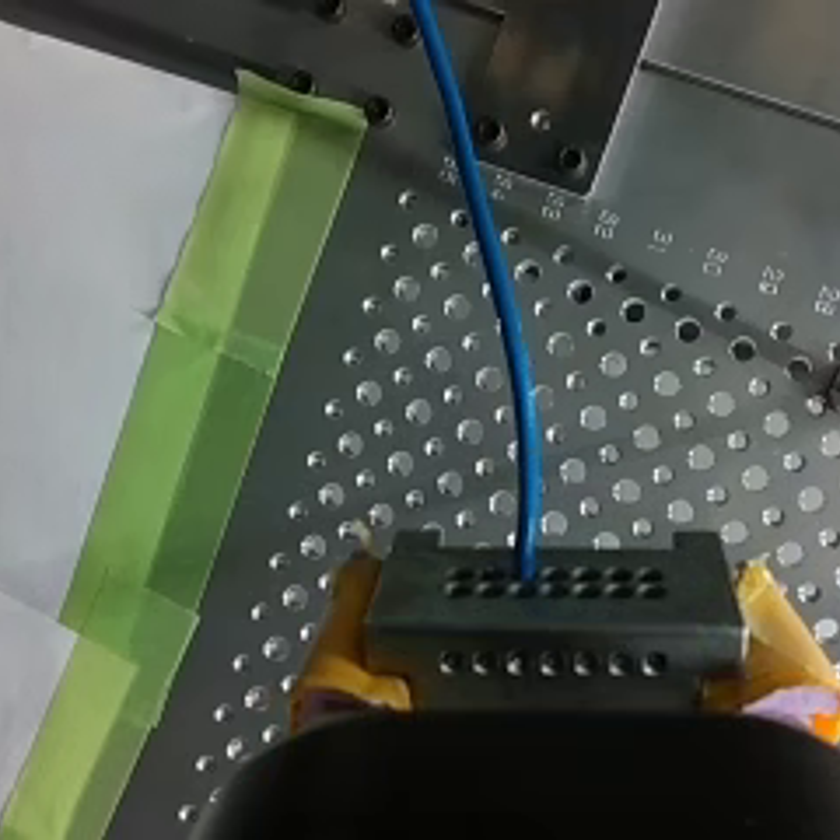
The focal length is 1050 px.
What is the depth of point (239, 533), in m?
0.389
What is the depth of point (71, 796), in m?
0.400
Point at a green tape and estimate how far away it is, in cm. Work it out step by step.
Location: (292, 145)
Opposite edges: (117, 452), (236, 492)
Size in pixels = sqrt((236 - 117)**2 + (492 - 452)**2) = 126 px
Actual size ~ 4.9 cm
Depth = focal length * actual size / size in pixels = 1050 * 4.9 / 126 = 40.8 cm
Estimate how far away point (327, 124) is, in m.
0.382
